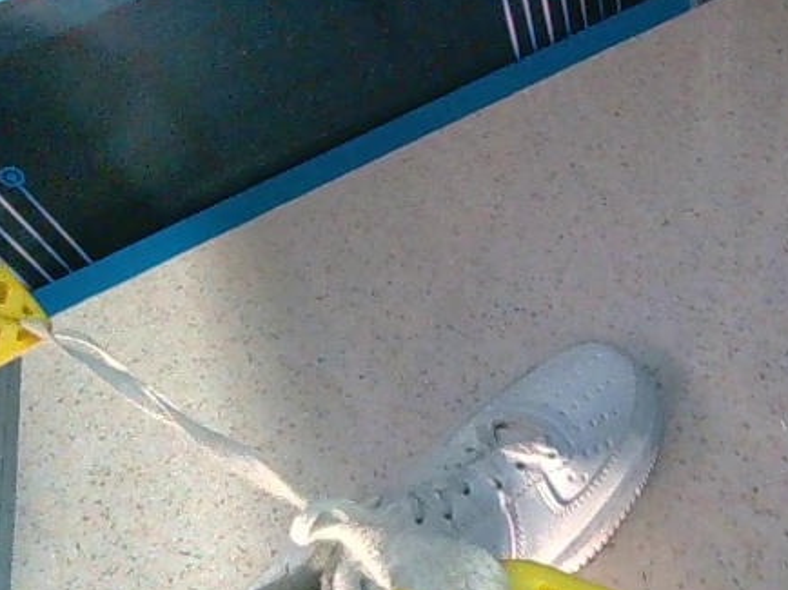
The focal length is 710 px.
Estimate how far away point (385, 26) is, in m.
0.596
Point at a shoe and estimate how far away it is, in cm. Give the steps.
Location: (536, 480)
Endpoints: (482, 411), (598, 553)
Span in pixels = sqrt((598 - 482)^2 + (553 - 411)^2) = 183 px
Actual span: about 8.1 cm
Depth = focal length * actual span / span in pixels = 710 * 8.1 / 183 = 31.4 cm
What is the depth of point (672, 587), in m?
0.322
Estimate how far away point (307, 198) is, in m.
0.588
